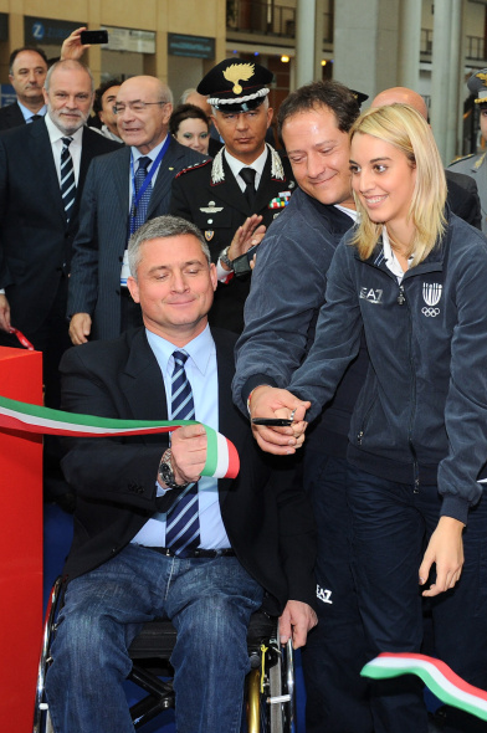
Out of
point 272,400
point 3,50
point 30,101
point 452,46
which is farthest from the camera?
point 3,50

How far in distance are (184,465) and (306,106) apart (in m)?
0.93

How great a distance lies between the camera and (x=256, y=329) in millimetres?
2378

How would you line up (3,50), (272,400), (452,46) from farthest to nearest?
1. (3,50)
2. (452,46)
3. (272,400)

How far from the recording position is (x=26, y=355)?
2.42 metres

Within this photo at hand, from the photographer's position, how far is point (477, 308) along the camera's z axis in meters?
1.99

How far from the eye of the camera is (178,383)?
2515 millimetres

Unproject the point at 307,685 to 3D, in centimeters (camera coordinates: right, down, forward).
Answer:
(16, 81, 263)

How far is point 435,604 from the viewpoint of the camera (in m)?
2.31

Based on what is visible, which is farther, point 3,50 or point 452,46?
point 3,50

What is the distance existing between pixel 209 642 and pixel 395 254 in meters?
0.90

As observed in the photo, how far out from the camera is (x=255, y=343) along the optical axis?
2.37m

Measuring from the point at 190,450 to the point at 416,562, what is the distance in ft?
1.89

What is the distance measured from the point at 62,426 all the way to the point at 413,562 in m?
0.83

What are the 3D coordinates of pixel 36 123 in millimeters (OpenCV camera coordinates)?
(-913, -1072, 4570)

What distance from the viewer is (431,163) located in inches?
81.4

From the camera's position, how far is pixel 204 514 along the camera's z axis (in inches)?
96.5

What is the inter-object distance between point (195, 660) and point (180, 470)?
0.40m

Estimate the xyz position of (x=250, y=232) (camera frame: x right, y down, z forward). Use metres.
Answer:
(0.02, -0.40, 3.06)

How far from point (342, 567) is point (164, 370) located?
648mm

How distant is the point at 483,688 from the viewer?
7.59 feet

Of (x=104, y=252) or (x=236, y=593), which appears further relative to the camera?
(x=104, y=252)

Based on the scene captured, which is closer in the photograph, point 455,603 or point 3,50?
point 455,603
